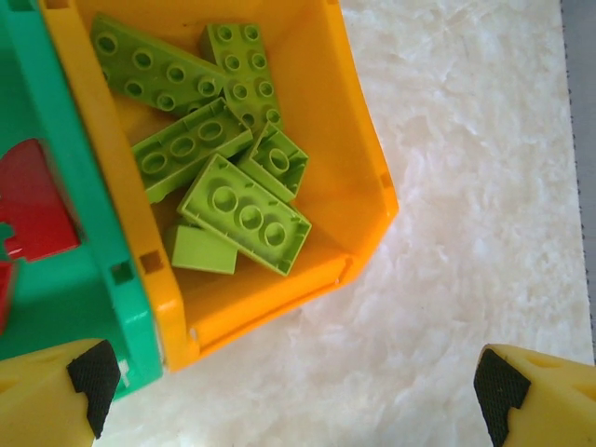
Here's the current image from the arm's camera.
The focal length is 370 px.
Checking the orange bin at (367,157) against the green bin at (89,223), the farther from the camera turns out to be the orange bin.
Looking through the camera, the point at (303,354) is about 241 mm away.
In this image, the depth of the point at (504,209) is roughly 352 mm.
